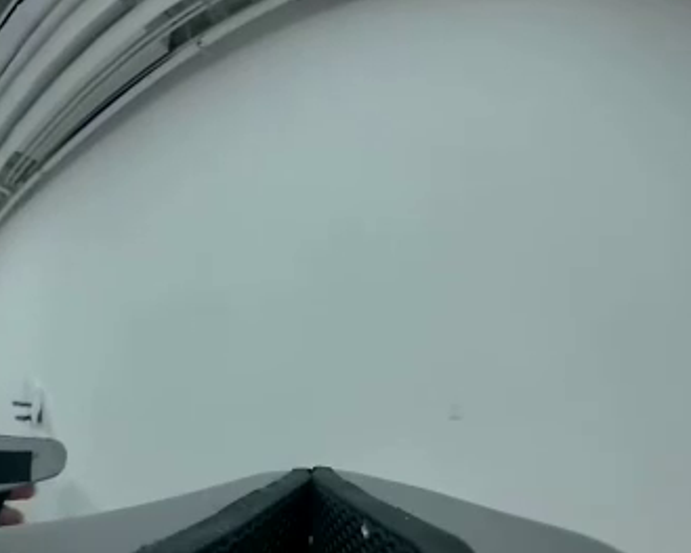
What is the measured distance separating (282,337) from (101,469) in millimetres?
850

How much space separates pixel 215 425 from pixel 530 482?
723 millimetres

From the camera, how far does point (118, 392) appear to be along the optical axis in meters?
0.844

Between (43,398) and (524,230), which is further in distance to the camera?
(43,398)

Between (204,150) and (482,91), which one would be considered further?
(204,150)

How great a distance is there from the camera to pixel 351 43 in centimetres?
98.0

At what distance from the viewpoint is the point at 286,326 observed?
73.2 centimetres

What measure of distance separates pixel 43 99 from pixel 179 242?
122.2 cm

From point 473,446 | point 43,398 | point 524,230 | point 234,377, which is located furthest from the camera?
point 43,398

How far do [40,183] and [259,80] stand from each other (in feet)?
5.897

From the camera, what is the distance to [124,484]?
735mm

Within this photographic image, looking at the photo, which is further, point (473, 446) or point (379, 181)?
point (379, 181)

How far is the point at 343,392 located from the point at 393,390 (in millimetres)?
108

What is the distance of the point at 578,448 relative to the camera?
48.2 centimetres

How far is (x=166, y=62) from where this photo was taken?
1151 mm

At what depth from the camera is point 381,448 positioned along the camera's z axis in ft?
1.929

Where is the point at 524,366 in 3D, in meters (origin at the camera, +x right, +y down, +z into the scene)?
(0.346, 0.164, 0.562)

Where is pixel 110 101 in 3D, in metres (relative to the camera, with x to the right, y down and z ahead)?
(-1.148, -0.925, 1.279)

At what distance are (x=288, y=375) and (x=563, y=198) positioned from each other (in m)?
0.728

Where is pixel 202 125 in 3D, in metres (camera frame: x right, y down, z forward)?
(-0.520, -0.584, 1.086)

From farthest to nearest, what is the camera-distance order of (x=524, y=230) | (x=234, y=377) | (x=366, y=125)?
(x=366, y=125) > (x=234, y=377) > (x=524, y=230)

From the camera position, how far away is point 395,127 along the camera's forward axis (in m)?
0.817

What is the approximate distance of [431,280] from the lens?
26.31 inches
